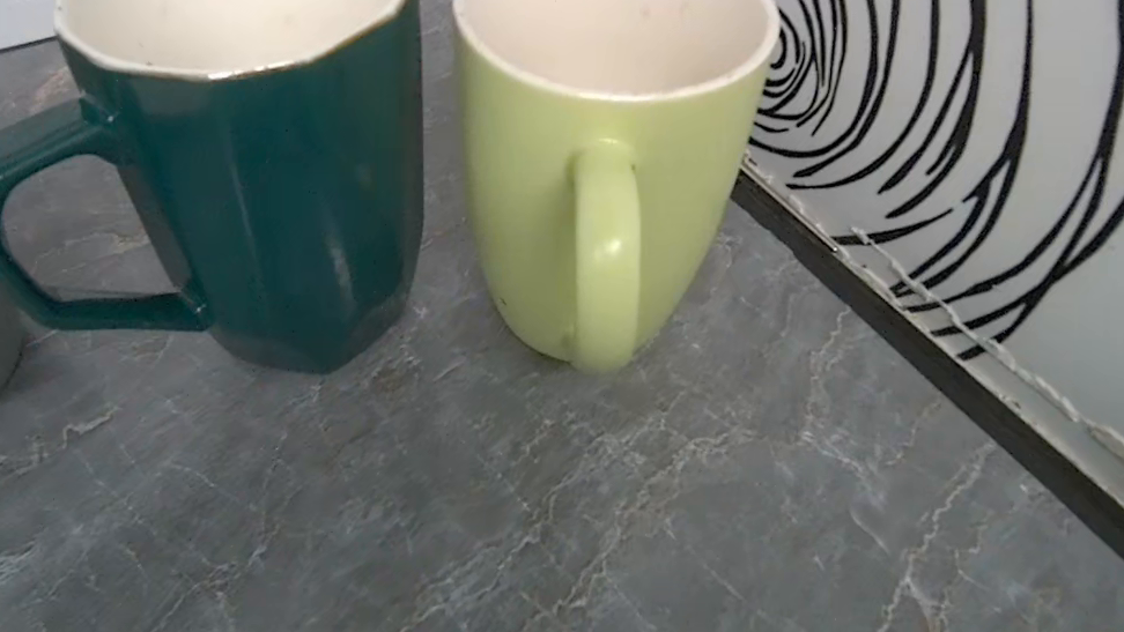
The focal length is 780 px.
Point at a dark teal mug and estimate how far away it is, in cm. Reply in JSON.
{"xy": [236, 17], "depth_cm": 22.0}
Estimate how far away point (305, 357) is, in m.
0.23
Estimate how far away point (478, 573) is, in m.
0.20
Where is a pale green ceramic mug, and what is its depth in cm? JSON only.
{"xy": [621, 31], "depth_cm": 23.6}
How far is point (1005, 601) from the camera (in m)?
0.20
